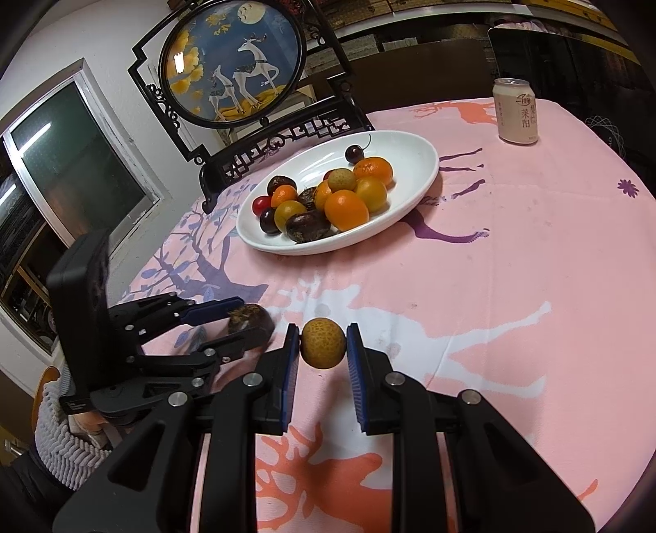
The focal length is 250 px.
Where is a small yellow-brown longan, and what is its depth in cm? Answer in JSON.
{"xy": [323, 342], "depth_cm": 11.3}
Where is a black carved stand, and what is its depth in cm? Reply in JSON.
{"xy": [234, 62], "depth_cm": 34.1}
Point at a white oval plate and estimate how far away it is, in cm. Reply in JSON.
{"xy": [427, 152], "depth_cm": 25.1}
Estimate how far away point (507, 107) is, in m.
0.210
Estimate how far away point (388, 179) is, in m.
0.252
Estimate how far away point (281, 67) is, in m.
0.363
